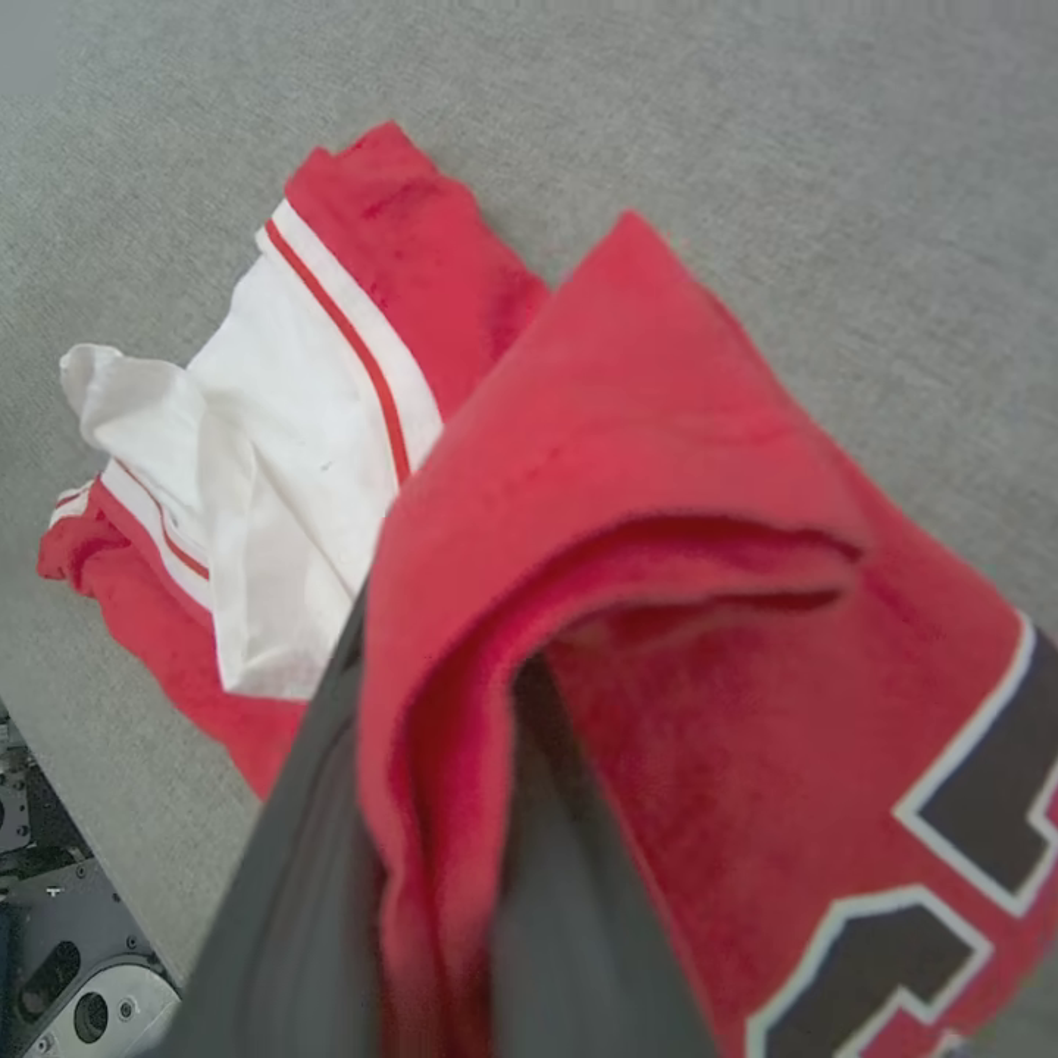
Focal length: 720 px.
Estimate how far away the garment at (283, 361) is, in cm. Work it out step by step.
Physical size ≈ 17.7 cm
Endpoints: (124, 646), (408, 140)
Size in the image = sqrt((408 - 124)^2 + (646 - 140)^2) = 580 px
Distance = focal length * physical size / size in the image = 720 * 17.7 / 580 = 22.0 cm
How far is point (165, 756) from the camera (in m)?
0.22
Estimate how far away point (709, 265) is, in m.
0.19
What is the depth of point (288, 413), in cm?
20.5
